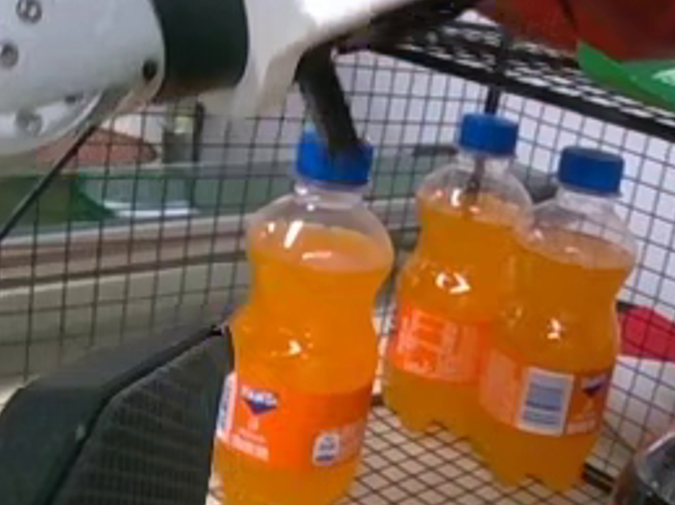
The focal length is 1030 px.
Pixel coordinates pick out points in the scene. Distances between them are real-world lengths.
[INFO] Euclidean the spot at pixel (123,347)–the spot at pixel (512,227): 396 millimeters.
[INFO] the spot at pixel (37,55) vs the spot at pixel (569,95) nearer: The spot at pixel (37,55).
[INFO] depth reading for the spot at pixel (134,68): 233 millimeters.
